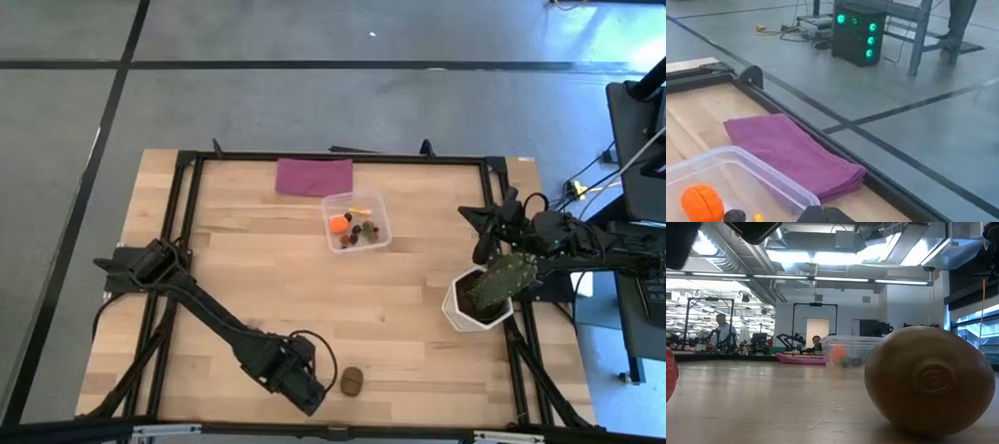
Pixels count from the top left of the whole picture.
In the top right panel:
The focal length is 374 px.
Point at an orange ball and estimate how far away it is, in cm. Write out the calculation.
Position in the image: (702, 203)
Edge pixels: (686, 215), (719, 196)
Size in the image = √((719 − 686)² + (215 − 196)²) = 38 px
Actual size ≈ 4.1 cm
Distance from the camera = focal length × actual size / size in the image = 374 × 4.1 / 38 = 40.4 cm
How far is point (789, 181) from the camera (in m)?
0.40
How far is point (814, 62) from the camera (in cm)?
358.2
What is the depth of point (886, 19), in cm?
357.8
